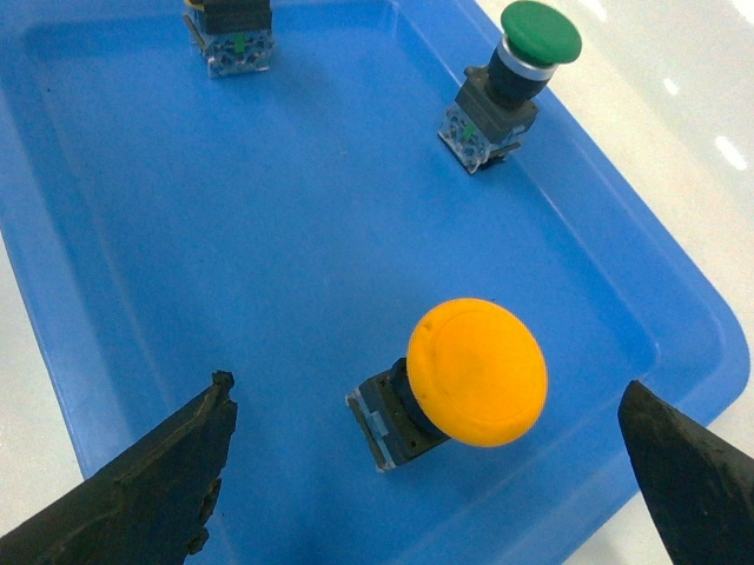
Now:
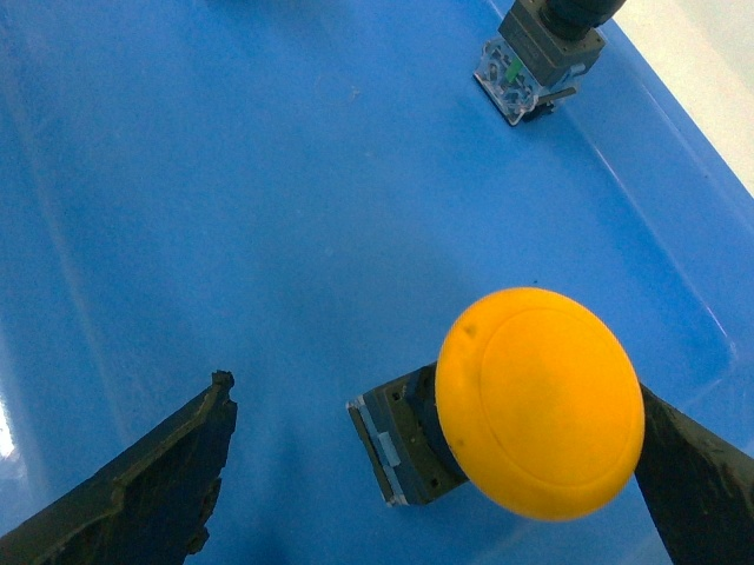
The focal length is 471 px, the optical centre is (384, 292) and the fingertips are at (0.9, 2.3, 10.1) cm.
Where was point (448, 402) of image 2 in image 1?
[414, 371]
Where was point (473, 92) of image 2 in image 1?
[438, 148]
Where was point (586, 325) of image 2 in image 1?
[506, 321]
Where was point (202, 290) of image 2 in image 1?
[229, 314]
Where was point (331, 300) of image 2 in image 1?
[330, 319]
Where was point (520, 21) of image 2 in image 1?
[471, 95]
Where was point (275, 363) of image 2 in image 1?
[288, 370]
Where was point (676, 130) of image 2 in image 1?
[600, 172]
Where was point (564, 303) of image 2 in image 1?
[491, 307]
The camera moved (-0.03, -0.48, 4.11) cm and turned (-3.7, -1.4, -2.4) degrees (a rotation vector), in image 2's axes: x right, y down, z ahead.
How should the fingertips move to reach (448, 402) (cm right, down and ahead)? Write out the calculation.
Same point in image 1: (414, 371)
Lens distortion: small
Without the rotation = (414, 371) rotated by (3.7, 1.4, 2.4) degrees = (423, 342)
Parallax in y = 342 - 402 = -60 px
Pixels from centre = 342 - 292 = 50 px
Depth = (focal length × move down - pixels from centre × move ahead) / parallax = (471 × (-0.48) - 50 × 4.11) / (-60) = (-226.08 - 205.5) / (-60) = -431.58 / (-60) = 7.2 cm
Right of the camera = (x - centre x) × depth / focal length = (448 - 384) × 7.2 / 471 = 1.0 cm
Down from the camera = (y - centre y) × depth / focal length = (402 - 292) × 7.2 / 471 = 1.7 cm
Offset = (right, down, depth) - fingertips = (1.0, 1.7, 7.2) - (0.9, 2.3, 10.1) = (0.1, -0.6, -2.9) cm
If I closed now, would that point be between the fingertips? no
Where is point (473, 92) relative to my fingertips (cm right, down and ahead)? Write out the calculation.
Same point in image 1: (438, 148)
Lens distortion: small
Without the rotation = (438, 148) rotated by (3.7, 1.4, 2.4) degrees = (458, 116)
Parallax in y = 116 - 92 = 24 px
Pixels from centre = 116 - 292 = -176 px
Depth = (focal length × move down - pixels from centre × move ahead) / parallax = (471 × (-0.48) - (-176) × 4.11) / 24 = (-226.08 - (-723.36)) / 24 = 497.28 / 24 = 20.7 cm
Right of the camera = (x - centre x) × depth / focal length = (473 - 384) × 20.7 / 471 = 3.9 cm
Down from the camera = (y - centre y) × depth / focal length = (92 - 292) × 20.7 / 471 = -8.8 cm
Offset = (right, down, depth) - fingertips = (3.9, -8.8, 20.7) - (0.9, 2.3, 10.1) = (3.0, -11.1, 10.6) cm
If I closed now, would that point be between the fingertips? no
